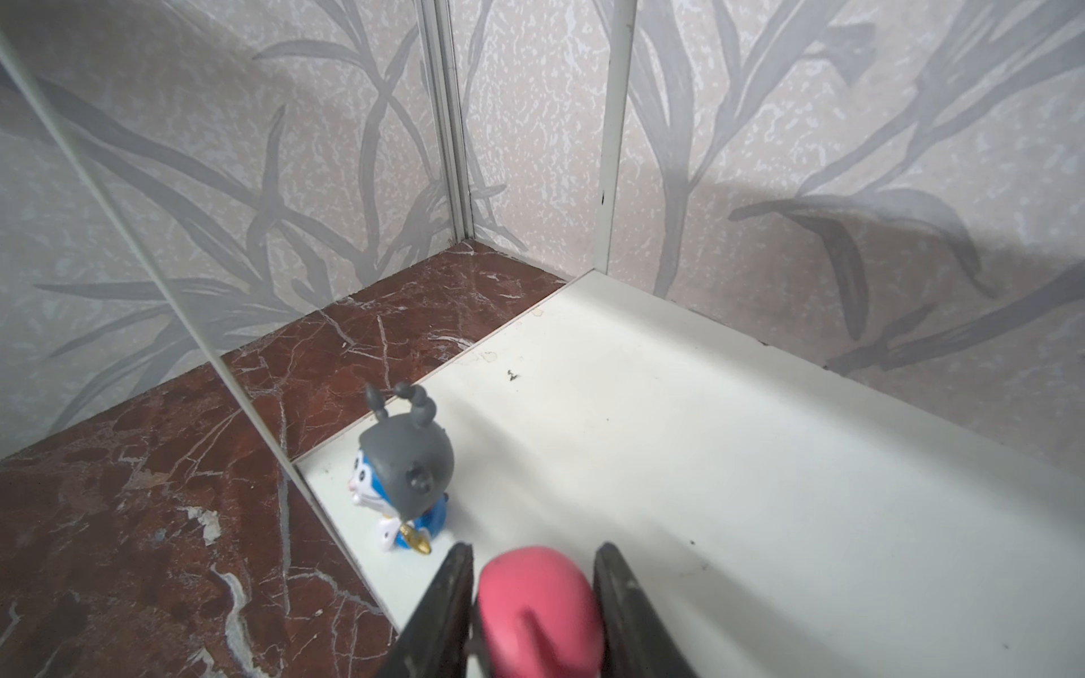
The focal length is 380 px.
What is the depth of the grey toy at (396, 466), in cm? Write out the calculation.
Real size ≈ 2.7 cm
Opposite edges: (355, 460), (452, 474)
Apparent size = √((452 - 355)² + (474 - 460)²) = 98 px
Distance from the camera = focal length × real size / apparent size = 380 × 2.7 / 98 = 10.5 cm
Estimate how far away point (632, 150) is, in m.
0.46
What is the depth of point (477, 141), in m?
0.62
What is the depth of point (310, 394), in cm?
41.3
